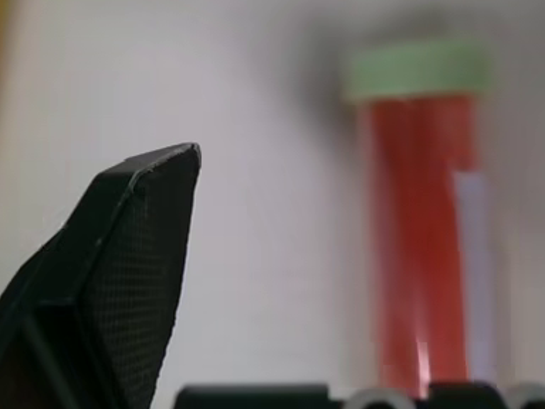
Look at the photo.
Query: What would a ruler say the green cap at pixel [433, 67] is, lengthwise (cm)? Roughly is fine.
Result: ~3 centimetres.
